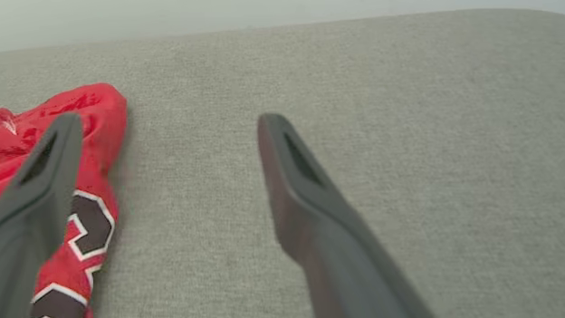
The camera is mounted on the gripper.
Find the depth of pixel (383, 66).

39.0 centimetres

Compute the norm of the vector from pixel (15, 5) to pixel (270, 277).

57.9 centimetres

Distance from camera: which is greater, pixel (44, 108) or pixel (164, 0)?

Pixel (164, 0)

Kindly provide the distance between pixel (164, 0) and pixel (44, 108).

34.7 centimetres

which one is more distant pixel (42, 33) or pixel (458, 47)

Pixel (42, 33)

